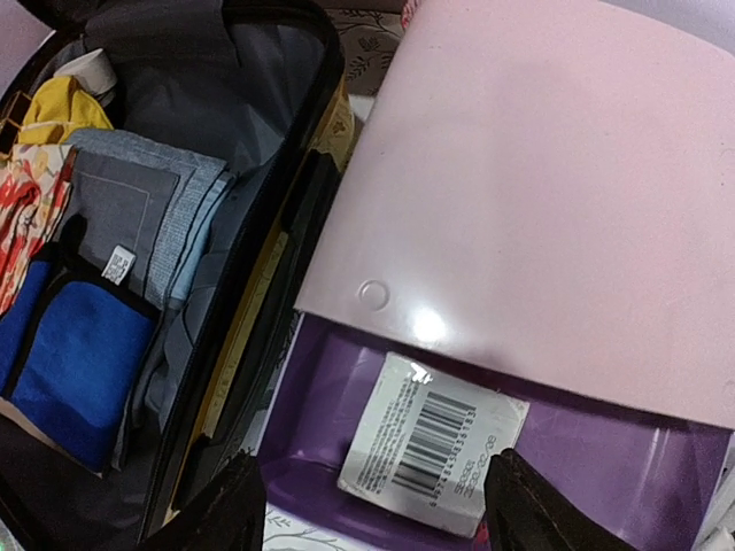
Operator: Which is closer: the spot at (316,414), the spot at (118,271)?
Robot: The spot at (316,414) is closer to the camera.
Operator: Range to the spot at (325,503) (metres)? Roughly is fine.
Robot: Its depth is about 0.13 m.
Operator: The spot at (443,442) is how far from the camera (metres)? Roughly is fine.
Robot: I'd estimate 0.13 m.
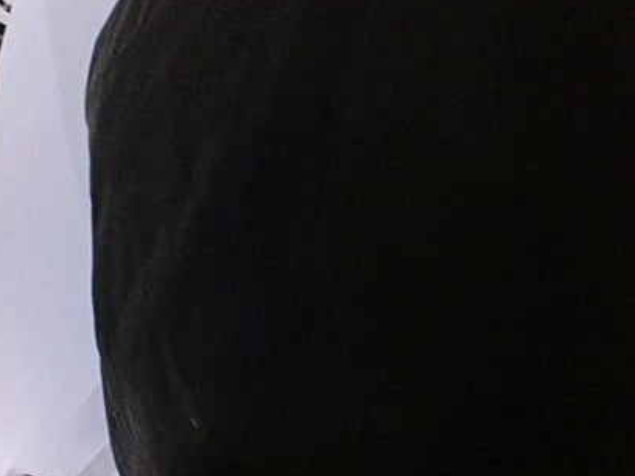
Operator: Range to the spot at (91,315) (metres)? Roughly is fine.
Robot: Its depth is about 0.79 m.
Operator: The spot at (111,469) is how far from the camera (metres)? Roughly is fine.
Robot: I'd estimate 0.81 m.
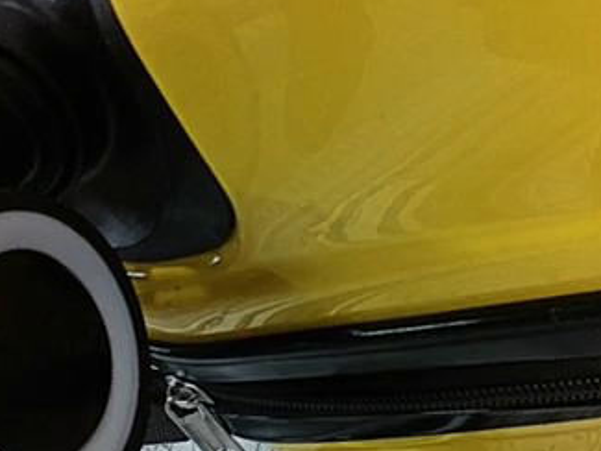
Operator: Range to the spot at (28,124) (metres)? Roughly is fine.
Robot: Its depth is about 0.11 m.
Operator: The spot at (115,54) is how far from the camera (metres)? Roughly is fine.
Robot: I'd estimate 0.10 m.
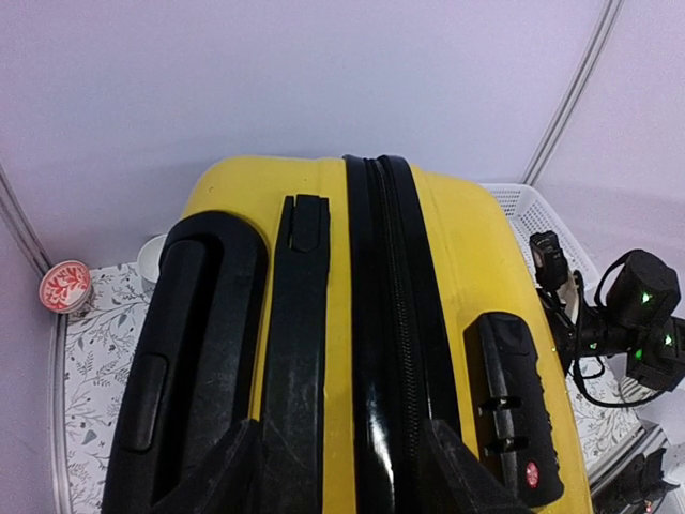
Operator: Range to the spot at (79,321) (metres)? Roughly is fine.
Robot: Its depth is about 0.57 m.
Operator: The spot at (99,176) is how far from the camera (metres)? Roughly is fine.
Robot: I'd estimate 0.52 m.
